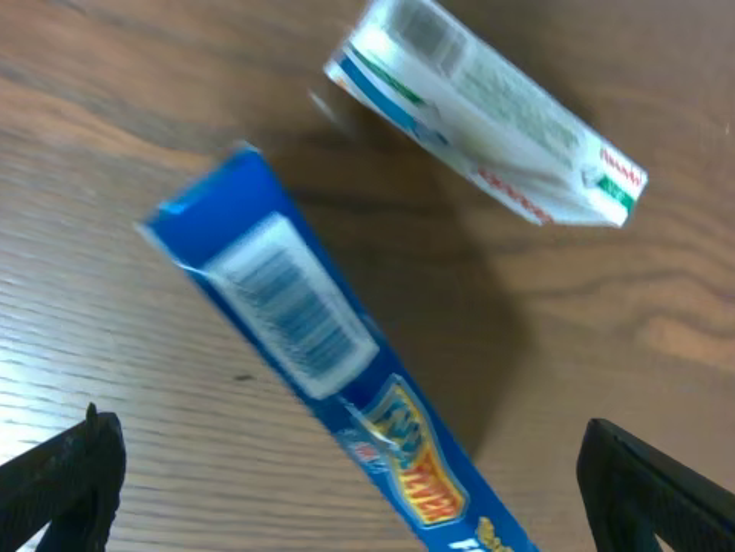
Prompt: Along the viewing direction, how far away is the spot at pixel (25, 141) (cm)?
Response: 17 centimetres

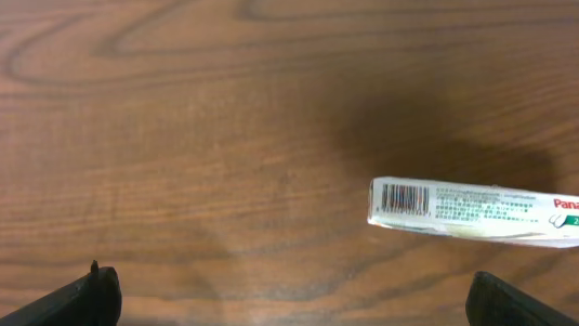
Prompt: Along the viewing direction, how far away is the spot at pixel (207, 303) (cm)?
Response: 25 centimetres

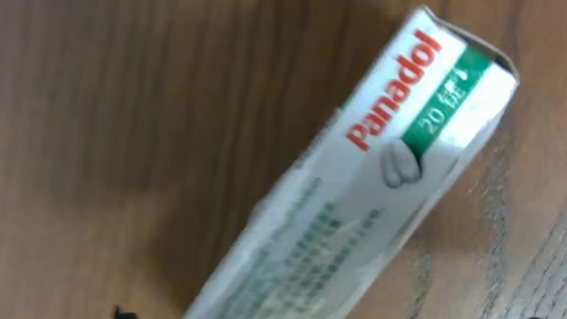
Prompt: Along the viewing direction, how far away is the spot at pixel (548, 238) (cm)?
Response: 12 centimetres

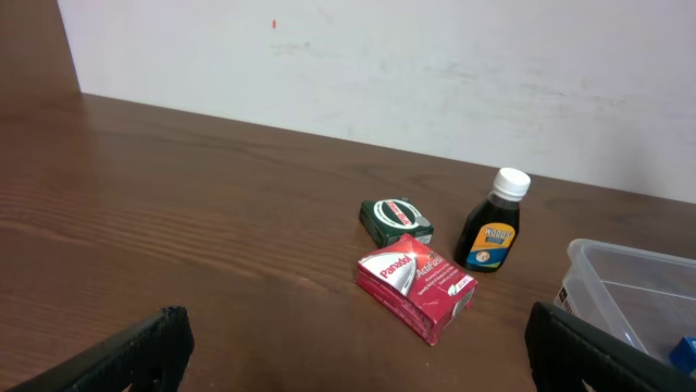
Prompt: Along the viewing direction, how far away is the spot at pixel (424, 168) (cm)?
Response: 57 centimetres

